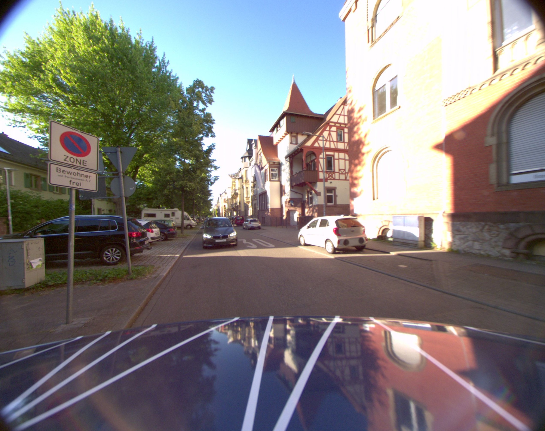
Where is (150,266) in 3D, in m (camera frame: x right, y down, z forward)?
(-4.29, 1.80, 6.81)

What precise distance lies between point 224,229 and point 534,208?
1098 cm

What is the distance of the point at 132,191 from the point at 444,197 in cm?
1023

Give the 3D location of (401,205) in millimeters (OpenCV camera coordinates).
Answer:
(5749, -455, 8737)

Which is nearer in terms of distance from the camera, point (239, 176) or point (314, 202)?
point (314, 202)

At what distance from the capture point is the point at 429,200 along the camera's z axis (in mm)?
7624

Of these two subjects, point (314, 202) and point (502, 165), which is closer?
point (502, 165)

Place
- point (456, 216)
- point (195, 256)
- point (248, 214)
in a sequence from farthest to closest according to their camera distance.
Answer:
1. point (248, 214)
2. point (195, 256)
3. point (456, 216)

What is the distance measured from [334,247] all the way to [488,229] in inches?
175

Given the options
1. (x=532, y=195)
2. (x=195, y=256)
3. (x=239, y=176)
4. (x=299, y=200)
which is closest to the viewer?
(x=532, y=195)

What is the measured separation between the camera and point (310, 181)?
21.6 m

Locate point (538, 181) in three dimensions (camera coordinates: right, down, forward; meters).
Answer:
(6.94, -0.88, 5.13)

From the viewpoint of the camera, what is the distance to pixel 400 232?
8.15 metres

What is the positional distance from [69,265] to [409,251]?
12.8 metres

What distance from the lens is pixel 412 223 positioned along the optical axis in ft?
25.3

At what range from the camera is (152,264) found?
722 centimetres

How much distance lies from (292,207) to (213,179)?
11.3 metres

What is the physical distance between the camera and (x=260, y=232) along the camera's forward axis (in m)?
20.4

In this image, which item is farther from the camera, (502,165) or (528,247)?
(502,165)

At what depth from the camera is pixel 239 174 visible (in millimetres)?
56876

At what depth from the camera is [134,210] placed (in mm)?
37198

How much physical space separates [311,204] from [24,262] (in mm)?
22752

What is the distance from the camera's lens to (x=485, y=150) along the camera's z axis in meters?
5.92
